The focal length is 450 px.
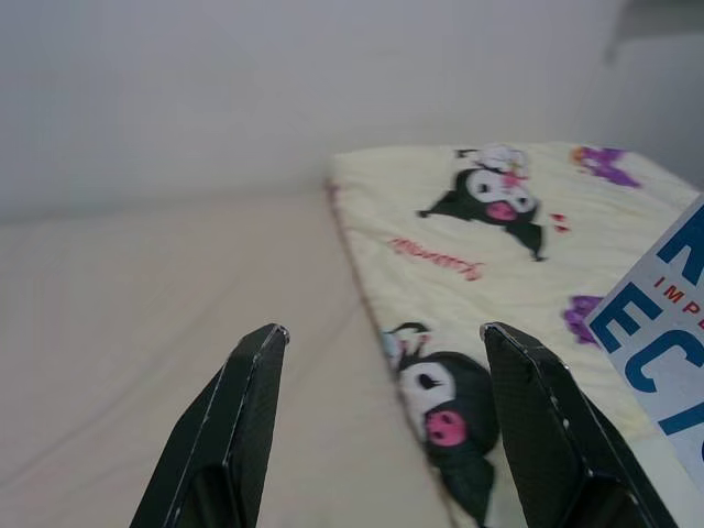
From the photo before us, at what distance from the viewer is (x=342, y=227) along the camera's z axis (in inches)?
30.82

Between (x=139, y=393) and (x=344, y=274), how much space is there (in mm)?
331

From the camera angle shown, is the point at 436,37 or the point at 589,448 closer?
the point at 589,448

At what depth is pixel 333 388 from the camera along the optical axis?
56.0cm

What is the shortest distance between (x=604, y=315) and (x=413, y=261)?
0.421m

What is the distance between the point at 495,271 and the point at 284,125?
1.468ft

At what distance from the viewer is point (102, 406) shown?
53.2cm

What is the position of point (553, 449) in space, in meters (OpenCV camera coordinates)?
(0.034, 0.031, 0.076)

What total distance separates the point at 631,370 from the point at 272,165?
721mm

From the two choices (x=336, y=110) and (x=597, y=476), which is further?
(x=336, y=110)

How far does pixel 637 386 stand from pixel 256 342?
218 millimetres

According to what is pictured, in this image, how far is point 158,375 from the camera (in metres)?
0.567

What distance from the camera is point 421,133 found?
885 millimetres

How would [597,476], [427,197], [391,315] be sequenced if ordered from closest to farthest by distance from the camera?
[597,476] < [391,315] < [427,197]

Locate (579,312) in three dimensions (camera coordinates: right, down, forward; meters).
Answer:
(0.309, 0.062, 0.619)

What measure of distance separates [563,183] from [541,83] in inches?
8.80

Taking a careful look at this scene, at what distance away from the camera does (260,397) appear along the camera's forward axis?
8.5cm

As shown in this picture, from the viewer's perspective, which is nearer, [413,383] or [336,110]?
[413,383]

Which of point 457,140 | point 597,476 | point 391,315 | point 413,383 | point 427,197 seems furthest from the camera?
point 457,140

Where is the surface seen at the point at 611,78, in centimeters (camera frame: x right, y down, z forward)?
(53.2, -39.3, 92.8)

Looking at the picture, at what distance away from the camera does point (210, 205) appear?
0.839 m

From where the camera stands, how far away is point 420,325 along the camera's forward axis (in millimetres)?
577

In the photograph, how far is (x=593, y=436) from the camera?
0.072 metres
